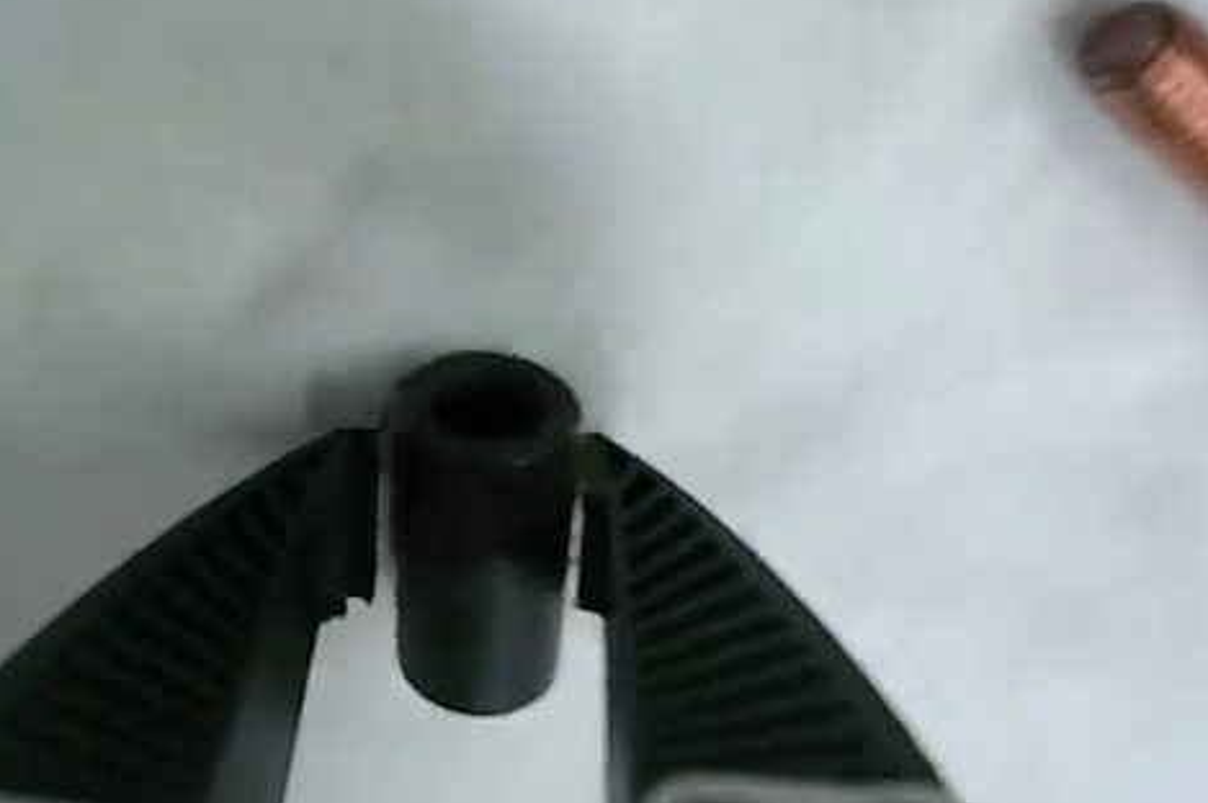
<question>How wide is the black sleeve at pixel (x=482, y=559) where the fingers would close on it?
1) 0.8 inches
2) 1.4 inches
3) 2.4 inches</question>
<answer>1</answer>
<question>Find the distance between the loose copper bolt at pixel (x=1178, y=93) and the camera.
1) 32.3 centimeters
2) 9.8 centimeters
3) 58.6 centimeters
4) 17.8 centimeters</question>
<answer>2</answer>
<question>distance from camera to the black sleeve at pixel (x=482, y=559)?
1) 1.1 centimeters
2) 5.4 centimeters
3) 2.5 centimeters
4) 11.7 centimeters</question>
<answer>4</answer>
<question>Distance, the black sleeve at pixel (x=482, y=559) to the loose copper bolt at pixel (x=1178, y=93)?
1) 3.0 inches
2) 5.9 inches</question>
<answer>1</answer>
